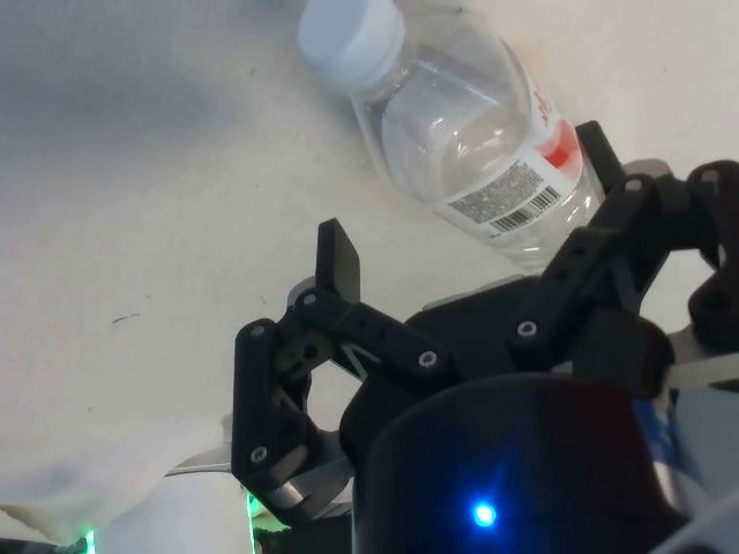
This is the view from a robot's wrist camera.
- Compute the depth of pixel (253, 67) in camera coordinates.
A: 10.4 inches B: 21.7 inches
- A: 10.4 inches
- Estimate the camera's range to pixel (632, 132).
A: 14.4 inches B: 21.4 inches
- A: 14.4 inches
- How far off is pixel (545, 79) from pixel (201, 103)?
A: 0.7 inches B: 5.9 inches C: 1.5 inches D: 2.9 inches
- B: 5.9 inches
